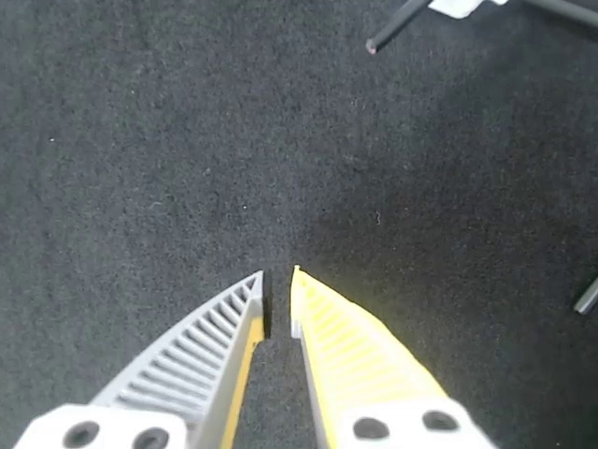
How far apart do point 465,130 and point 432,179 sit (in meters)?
0.02

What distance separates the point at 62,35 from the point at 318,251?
0.392 ft

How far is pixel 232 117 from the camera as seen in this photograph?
5.84 inches

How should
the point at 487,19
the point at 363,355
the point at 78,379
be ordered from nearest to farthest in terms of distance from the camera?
the point at 363,355 → the point at 487,19 → the point at 78,379

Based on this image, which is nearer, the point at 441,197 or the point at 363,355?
the point at 363,355

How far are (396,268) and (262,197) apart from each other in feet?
0.17

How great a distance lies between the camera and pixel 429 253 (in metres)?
0.14

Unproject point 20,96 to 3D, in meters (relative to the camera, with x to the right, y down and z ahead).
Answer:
(-0.098, -0.044, 0.155)

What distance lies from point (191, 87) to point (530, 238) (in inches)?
4.96

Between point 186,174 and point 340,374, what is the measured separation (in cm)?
9.3

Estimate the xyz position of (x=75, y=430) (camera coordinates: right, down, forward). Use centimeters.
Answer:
(-3.5, 3.5, 7.0)

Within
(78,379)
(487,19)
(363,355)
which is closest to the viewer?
(363,355)

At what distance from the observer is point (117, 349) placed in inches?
6.20

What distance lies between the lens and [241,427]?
15.5cm

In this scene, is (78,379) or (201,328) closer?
(201,328)

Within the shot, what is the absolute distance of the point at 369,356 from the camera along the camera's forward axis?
0.09 meters

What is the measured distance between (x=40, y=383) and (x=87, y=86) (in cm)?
11.2

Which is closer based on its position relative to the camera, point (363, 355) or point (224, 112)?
point (363, 355)

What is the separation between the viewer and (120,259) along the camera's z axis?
15.5cm

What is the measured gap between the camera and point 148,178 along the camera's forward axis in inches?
6.00

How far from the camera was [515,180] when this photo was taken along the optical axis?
14.1 centimetres

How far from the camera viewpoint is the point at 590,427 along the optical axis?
5.67 inches

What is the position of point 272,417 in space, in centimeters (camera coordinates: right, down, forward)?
(-0.6, 7.2, 15.4)
